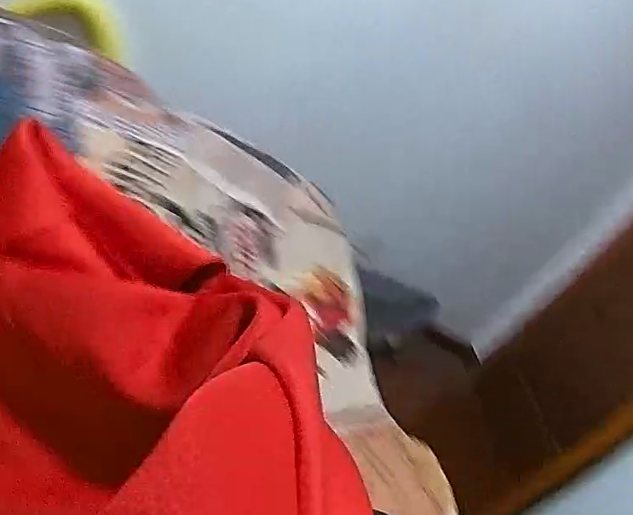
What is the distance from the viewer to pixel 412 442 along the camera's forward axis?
555 mm

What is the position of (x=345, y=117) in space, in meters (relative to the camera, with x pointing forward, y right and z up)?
(1.538, 0.087, 0.423)

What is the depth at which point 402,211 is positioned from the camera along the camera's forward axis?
1.797 metres

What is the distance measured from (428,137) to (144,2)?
0.948 metres

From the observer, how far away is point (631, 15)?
144.5cm

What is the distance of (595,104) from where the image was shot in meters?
1.653

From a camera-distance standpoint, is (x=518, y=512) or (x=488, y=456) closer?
(x=518, y=512)

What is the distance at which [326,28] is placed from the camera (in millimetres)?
1355

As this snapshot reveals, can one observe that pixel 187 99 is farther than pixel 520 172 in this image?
No

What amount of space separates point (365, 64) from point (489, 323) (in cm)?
135.5

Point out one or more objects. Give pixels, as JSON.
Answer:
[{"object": "large red garment", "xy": [101, 401]}]

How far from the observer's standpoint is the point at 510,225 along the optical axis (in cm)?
194.1

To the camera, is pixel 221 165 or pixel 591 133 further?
pixel 591 133

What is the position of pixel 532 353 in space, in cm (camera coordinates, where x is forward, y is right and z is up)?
(207.7, 92.6, -38.6)

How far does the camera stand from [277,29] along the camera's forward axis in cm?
132.8

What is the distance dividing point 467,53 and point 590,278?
110.4 cm

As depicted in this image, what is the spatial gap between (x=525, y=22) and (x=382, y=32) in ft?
1.532

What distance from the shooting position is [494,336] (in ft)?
7.592
